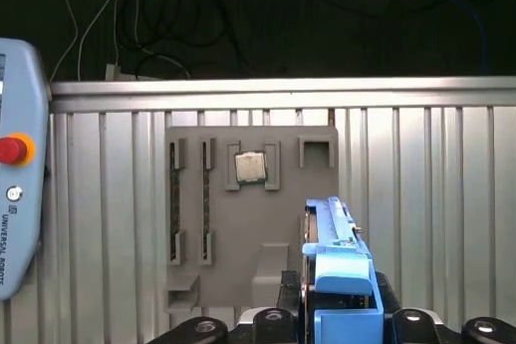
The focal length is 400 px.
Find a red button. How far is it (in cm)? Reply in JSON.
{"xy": [10, 151], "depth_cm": 42.1}
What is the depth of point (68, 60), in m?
1.30
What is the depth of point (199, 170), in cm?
46.8
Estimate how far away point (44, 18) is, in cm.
130.5
